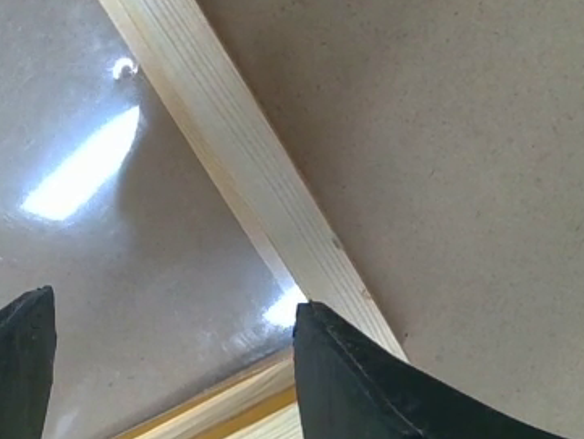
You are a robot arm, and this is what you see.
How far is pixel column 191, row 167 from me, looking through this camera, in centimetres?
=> 19.1 cm
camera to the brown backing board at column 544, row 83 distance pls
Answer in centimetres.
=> 19.4 cm
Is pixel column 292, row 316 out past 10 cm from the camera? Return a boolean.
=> true
